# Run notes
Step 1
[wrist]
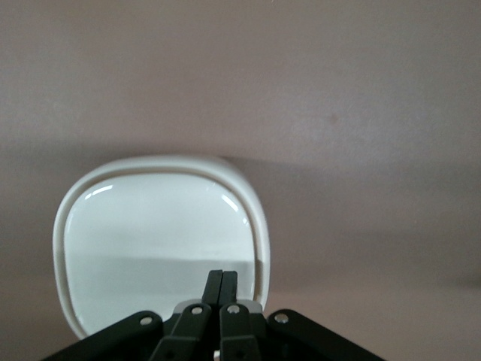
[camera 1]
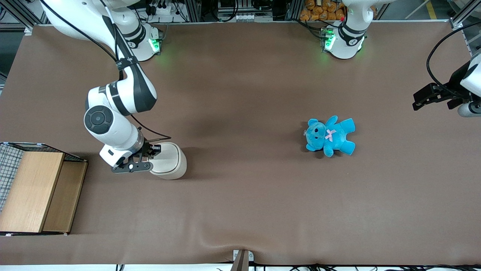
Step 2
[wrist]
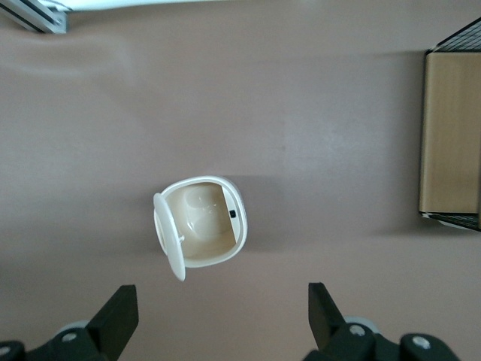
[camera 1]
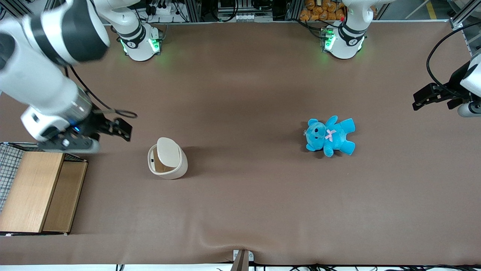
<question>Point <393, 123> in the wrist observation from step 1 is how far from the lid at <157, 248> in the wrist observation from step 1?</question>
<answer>25.8 centimeters</answer>
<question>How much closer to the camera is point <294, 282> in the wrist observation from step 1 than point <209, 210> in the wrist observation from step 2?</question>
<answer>20.9 centimeters</answer>
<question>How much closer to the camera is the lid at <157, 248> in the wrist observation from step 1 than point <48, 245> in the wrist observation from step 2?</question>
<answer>39.2 centimeters</answer>
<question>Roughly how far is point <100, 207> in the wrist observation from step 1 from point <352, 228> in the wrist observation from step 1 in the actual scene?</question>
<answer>24.9 centimeters</answer>
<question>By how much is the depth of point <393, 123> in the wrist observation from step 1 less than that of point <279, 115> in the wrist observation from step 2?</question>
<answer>24.2 centimeters</answer>
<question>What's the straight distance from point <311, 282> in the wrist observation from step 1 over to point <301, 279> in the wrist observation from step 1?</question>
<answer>1.1 centimeters</answer>
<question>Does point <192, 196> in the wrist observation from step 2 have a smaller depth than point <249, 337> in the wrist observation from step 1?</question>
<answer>no</answer>
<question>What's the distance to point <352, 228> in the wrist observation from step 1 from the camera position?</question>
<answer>31.1 centimeters</answer>
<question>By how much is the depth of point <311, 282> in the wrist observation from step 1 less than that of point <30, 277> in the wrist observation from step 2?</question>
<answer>25.3 centimeters</answer>
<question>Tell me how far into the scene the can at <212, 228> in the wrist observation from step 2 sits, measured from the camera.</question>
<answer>53.0 centimeters</answer>
